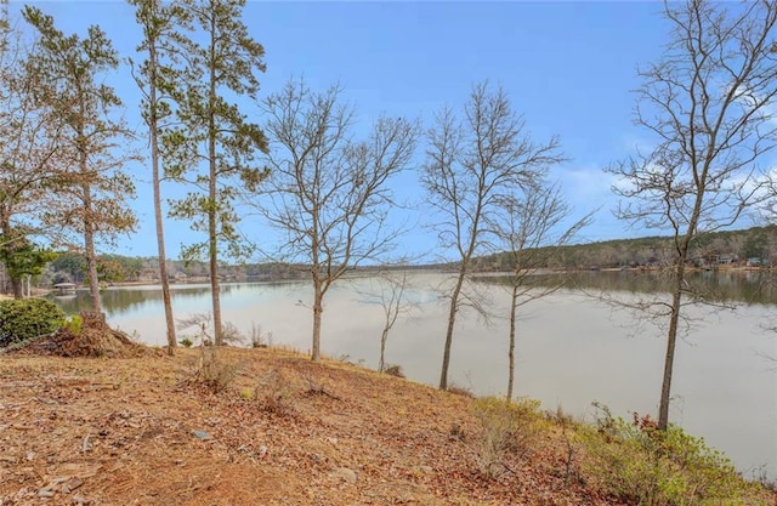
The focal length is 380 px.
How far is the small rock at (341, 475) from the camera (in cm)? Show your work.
Opposite edges: (331, 471), (356, 480)
Physical span: about 26.4 cm
Span in pixels = sqrt((356 - 331)^2 + (480 - 471)^2) = 27 px
Distance = focal length * physical span / span in pixels = 380 * 26.4 / 27 = 371.6 cm
